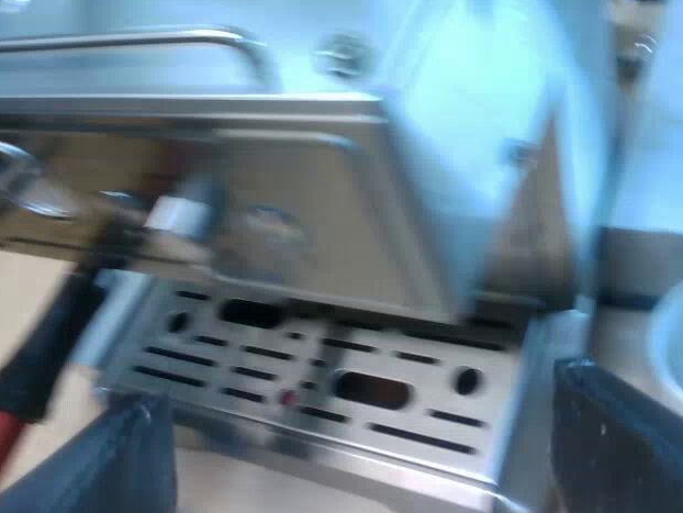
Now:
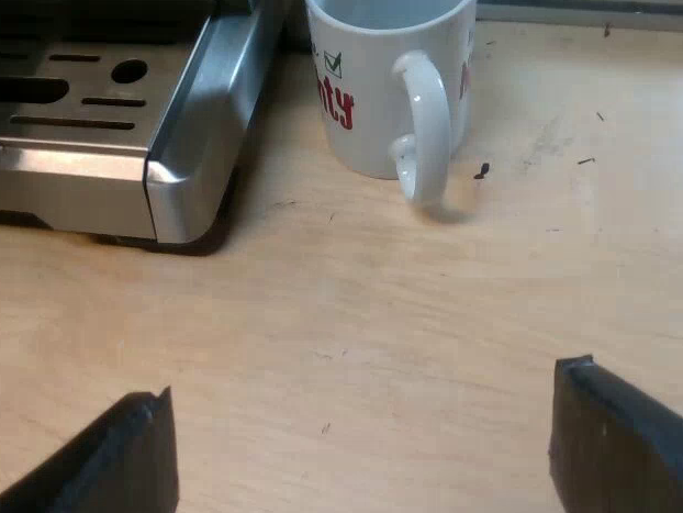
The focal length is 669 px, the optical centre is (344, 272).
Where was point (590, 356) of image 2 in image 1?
out of view
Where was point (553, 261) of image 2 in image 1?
out of view
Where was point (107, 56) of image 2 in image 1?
[445, 359]
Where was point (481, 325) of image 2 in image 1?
out of view
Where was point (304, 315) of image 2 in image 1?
out of view
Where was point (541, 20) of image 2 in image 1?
out of view
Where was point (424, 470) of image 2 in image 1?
out of view
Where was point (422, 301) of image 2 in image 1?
out of view
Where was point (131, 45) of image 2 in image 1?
[464, 347]
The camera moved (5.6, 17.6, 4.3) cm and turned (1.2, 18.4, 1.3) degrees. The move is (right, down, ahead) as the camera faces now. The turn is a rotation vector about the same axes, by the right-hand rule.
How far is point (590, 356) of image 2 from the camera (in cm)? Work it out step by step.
In image 1: out of view, so can't triangulate
Depth ~ 29.8 cm
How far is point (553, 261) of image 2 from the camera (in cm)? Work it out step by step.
In image 1: out of view, so can't triangulate
Depth ~ 33.2 cm
